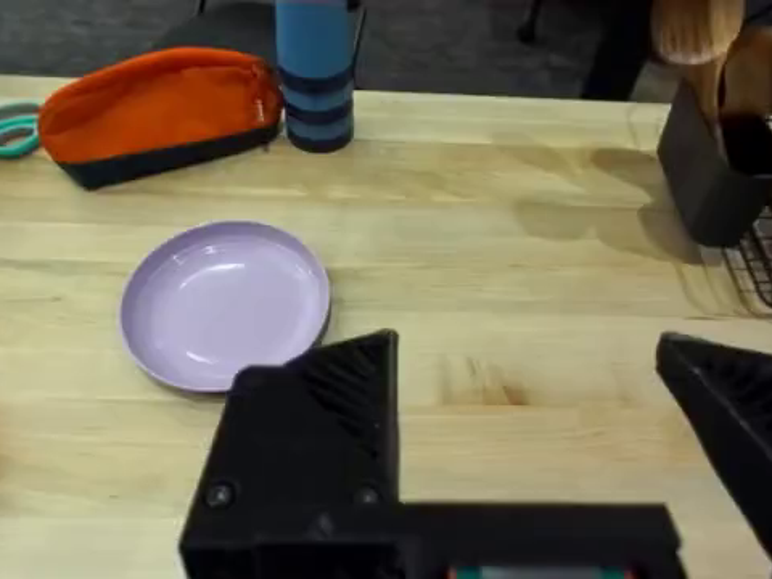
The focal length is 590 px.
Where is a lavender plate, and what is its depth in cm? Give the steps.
Pixel: (224, 306)
Endpoints: (128, 348), (314, 257)
Size in pixels = sqrt((314 - 128)**2 + (348 - 257)**2) = 207 px
True size ~ 17.6 cm
Depth = focal length * true size / size in pixels = 590 * 17.6 / 207 = 50.2 cm
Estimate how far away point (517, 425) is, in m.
0.483
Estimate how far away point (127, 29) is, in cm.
216.1
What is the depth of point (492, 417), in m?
0.487
